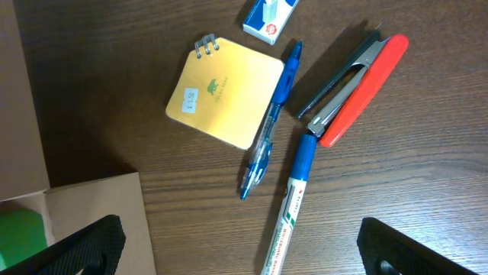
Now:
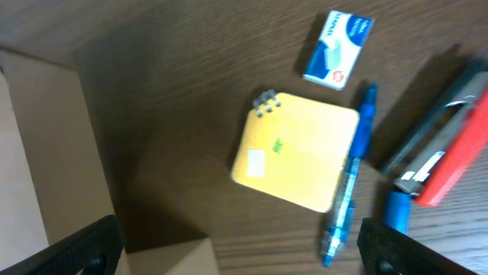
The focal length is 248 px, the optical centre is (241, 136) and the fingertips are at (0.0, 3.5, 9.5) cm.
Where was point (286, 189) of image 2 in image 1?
[215, 126]
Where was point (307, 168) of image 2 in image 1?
[236, 108]
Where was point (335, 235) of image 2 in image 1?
[254, 170]
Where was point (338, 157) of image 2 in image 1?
[263, 101]
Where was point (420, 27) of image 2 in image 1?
[341, 1]
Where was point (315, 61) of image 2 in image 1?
[254, 13]
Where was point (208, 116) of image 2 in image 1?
[150, 55]
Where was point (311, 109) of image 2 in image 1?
[245, 55]
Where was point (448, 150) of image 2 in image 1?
[348, 100]
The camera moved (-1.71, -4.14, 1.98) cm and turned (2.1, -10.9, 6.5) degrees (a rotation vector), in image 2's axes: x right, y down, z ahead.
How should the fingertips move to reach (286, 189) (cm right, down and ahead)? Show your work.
In image 1: (215, 126)
Lens distortion: small
Corrected for the turn = (215, 126) rotated by (-2.1, 10.9, -6.5) degrees = (262, 135)
Disparity in y = 135 - 189 = -54 px
Pixels from centre = 135 - 136 = -1 px
Depth = (focal length * move down - pixels from centre * move ahead) / disparity = (248 * (-4.14) - (-1) * 1.98) / (-54) = (-1026.72 - (-1.98)) / (-54) = -1024.74 / (-54) = 19.0 cm
Right of the camera = (x - centre x) * depth / focal length = (286 - 241) * 19.0 / 248 = 3.4 cm
Down from the camera = (y - centre y) * depth / focal length = (189 - 136) * 19.0 / 248 = 4.1 cm
Offset = (right, down, depth) - fingertips = (3.4, 4.1, 19.0) - (0.0, 3.5, 9.5) = (3.4, 0.6, 9.5) cm
Between the fingers? no
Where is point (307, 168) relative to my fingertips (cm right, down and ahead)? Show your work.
In image 1: (236, 108)
Lens distortion: small
Corrected for the turn = (236, 108) rotated by (-2.1, 10.9, -6.5) degrees = (281, 115)
Disparity in y = 115 - 168 = -53 px
Pixels from centre = 115 - 136 = -21 px
Depth = (focal length * move down - pixels from centre * move ahead) / disparity = (248 * (-4.14) - (-21) * 1.98) / (-53) = (-1026.72 - (-41.58)) / (-53) = -985.14 / (-53) = 18.6 cm
Right of the camera = (x - centre x) * depth / focal length = (307 - 241) * 18.6 / 248 = 5.0 cm
Down from the camera = (y - centre y) * depth / focal length = (168 - 136) * 18.6 / 248 = 2.4 cm
Offset = (right, down, depth) - fingertips = (5.0, 2.4, 18.6) - (0.0, 3.5, 9.5) = (5.0, -1.1, 9.1) cm
Between the fingers? no
